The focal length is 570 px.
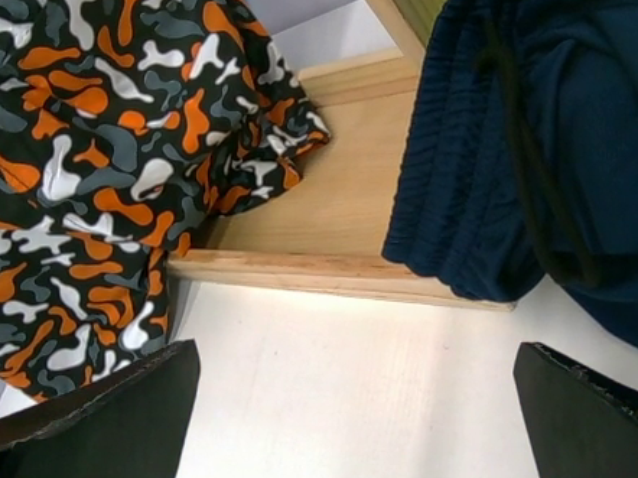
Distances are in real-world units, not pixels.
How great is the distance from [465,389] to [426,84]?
0.23m

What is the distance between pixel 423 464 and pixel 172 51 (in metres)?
0.42

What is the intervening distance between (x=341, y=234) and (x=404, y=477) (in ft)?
0.77

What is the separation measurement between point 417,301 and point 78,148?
314mm

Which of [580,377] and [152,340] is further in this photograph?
[152,340]

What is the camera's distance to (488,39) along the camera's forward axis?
0.25 meters

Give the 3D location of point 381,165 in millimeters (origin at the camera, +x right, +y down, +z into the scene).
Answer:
(64, -73, 546)

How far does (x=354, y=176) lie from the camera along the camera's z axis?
56.2 cm

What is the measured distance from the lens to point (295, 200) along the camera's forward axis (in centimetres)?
60.1

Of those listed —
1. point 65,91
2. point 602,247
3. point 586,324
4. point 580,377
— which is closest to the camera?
point 580,377

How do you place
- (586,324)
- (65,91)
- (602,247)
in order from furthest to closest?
(65,91) > (586,324) > (602,247)

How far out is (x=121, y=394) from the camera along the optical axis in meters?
0.11

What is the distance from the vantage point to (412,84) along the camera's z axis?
0.56 meters

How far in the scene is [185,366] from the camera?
0.14m

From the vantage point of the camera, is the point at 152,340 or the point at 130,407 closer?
the point at 130,407

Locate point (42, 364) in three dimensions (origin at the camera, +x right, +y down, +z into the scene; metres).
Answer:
(-0.278, 0.126, 0.563)

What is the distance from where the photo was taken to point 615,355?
337 mm

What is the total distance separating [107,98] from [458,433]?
412mm

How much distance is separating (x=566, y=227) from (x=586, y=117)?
0.145 ft

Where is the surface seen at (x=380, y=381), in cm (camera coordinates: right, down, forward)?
(5.1, 11.5, 43.7)

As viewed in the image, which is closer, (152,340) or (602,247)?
(602,247)

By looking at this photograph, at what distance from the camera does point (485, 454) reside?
35.9 centimetres

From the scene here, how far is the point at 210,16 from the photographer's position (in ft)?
1.76
